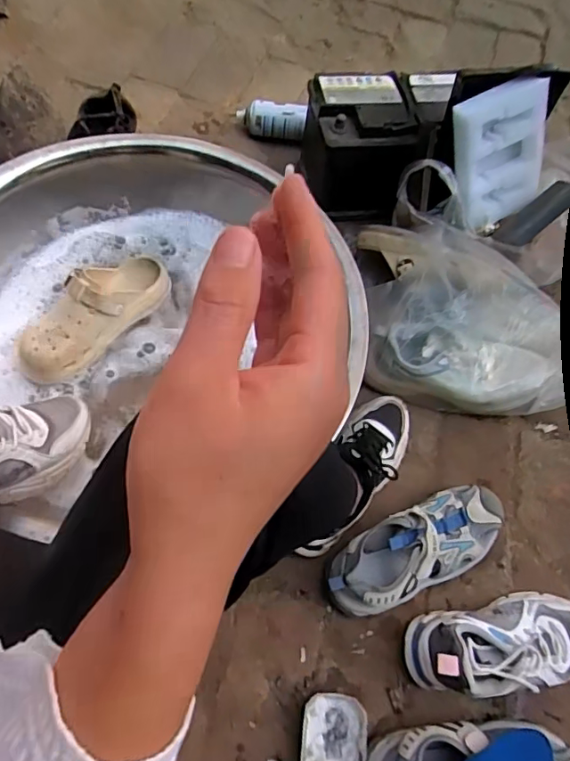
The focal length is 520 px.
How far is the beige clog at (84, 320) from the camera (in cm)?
75.7
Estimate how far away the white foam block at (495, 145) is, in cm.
76.3
